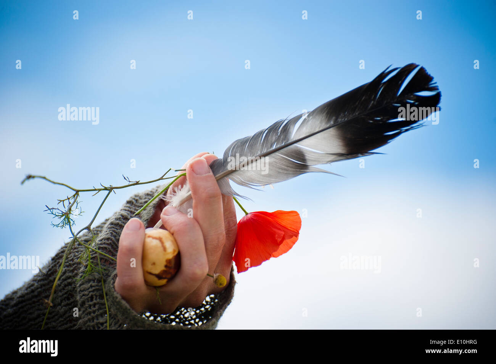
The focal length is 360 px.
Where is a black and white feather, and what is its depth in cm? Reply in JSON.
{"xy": [326, 132], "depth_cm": 21.9}
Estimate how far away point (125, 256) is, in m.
0.213
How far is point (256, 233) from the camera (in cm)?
25.0
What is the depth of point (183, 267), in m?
0.233
